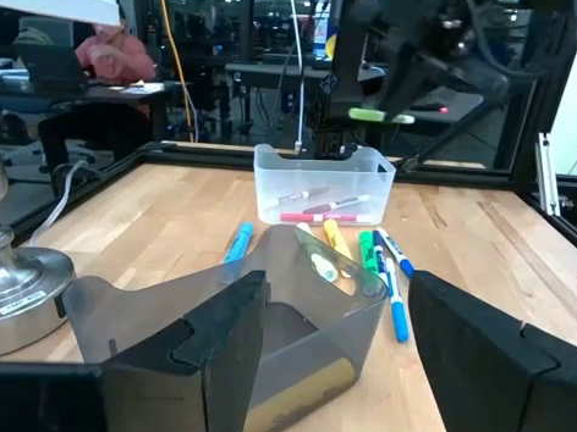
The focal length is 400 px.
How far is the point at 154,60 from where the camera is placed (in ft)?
8.789

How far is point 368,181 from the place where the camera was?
1.722 feet

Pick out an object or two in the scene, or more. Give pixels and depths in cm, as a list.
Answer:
- grey bin [146, 315]: 33.4 cm

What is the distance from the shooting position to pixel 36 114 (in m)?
2.701

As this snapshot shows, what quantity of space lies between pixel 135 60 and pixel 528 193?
8.121 feet

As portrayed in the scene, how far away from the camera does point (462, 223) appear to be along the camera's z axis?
58.0 cm

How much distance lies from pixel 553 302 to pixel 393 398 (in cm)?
24.4

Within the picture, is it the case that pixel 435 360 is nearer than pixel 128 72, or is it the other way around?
pixel 435 360

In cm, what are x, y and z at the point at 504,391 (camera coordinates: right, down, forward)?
(3.5, 2.9, 6.3)

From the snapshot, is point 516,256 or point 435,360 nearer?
point 435,360

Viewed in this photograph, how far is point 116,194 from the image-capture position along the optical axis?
0.627 metres

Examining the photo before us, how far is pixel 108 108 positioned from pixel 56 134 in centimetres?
39.4

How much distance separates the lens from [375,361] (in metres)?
0.335

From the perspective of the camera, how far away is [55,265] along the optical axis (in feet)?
1.252

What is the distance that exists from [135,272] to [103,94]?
66.12 inches

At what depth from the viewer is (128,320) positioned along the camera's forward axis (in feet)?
1.073

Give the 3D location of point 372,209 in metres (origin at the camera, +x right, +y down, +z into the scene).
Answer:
(0.116, -0.009, 0.547)

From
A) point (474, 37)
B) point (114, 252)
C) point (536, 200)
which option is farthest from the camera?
point (536, 200)
